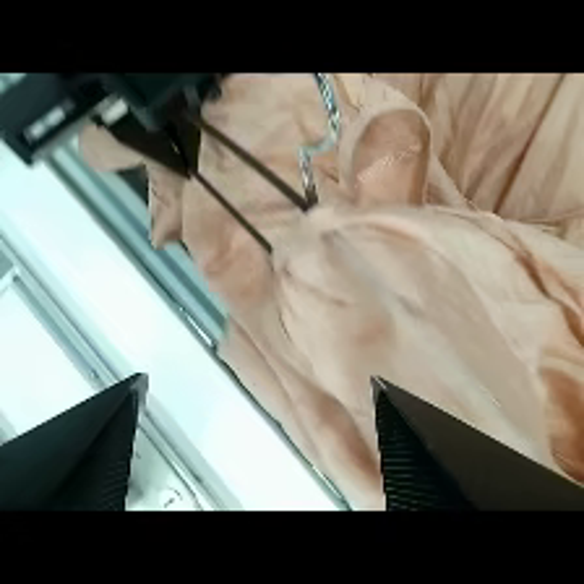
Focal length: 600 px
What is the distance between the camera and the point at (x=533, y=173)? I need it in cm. 39.3
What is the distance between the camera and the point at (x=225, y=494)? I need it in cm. 49.8
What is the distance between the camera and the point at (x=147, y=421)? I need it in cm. 52.2
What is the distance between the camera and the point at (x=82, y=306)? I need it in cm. 54.1
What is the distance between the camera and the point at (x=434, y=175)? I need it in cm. 39.7
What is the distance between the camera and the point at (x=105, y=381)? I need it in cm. 53.4
